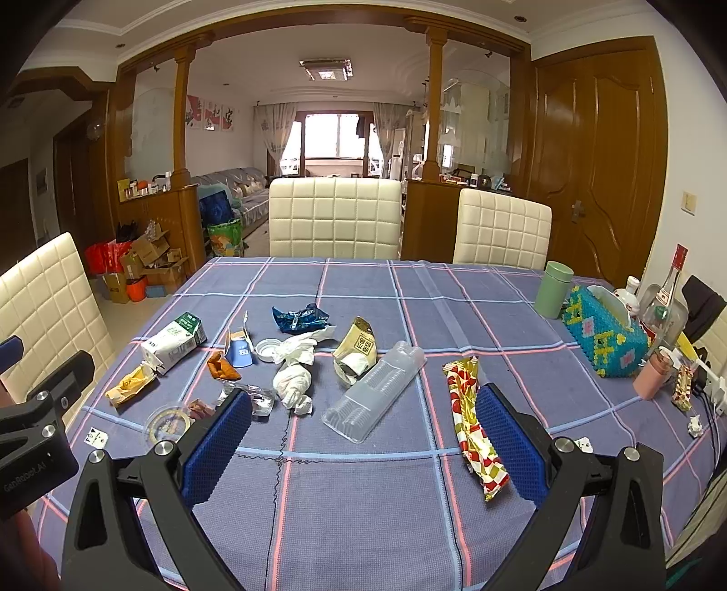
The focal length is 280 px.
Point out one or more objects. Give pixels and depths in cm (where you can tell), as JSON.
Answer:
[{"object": "clear plastic tray", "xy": [374, 391]}, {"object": "green cup", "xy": [553, 289], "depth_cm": 49.1}, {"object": "beaded tissue box", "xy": [605, 332]}, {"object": "red-yellow wrapper", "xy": [472, 420]}, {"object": "pink cup", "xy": [649, 375]}]

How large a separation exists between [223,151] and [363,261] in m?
4.675

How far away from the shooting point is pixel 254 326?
44.6cm

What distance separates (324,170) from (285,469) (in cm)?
600.9

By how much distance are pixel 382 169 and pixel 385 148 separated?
1.532 feet

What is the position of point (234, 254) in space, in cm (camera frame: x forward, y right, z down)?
(265.2, -134.0, -57.0)

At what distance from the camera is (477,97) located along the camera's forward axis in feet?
6.691

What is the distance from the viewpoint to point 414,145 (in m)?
4.377

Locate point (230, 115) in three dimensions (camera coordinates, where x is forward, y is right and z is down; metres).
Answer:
(3.652, -2.358, -3.439)

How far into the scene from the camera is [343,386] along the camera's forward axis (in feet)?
1.146

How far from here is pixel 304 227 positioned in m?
0.805

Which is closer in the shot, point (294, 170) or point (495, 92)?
point (495, 92)

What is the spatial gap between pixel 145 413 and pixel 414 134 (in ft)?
17.594

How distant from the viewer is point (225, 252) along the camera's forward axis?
2.570m

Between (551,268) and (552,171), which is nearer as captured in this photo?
(551,268)

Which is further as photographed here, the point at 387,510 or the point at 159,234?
the point at 159,234

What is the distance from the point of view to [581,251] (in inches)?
50.43

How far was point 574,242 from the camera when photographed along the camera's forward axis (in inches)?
53.11
